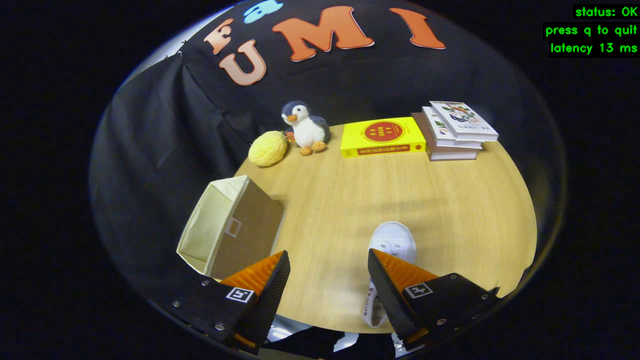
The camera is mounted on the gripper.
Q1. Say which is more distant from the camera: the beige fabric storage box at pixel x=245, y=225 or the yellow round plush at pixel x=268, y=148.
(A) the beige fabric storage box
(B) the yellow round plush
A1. B

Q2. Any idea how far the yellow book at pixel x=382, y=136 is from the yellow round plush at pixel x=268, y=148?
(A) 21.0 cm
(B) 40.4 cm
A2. B

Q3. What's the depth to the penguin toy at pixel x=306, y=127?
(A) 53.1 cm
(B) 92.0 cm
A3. A

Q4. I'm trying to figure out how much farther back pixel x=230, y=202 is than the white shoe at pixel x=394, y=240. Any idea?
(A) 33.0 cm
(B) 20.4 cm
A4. B

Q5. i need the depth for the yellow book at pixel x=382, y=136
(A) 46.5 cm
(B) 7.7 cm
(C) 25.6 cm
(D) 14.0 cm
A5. A

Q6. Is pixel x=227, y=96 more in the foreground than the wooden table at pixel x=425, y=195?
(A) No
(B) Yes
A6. A

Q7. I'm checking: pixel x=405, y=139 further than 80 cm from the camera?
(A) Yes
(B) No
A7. B

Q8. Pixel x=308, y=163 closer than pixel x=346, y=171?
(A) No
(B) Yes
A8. A

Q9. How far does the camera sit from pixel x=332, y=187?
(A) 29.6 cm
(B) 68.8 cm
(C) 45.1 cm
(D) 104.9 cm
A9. C

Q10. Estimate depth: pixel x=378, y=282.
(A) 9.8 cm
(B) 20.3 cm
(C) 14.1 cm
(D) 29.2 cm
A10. A

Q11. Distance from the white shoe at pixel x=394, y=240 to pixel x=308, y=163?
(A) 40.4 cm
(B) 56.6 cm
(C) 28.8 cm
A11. A

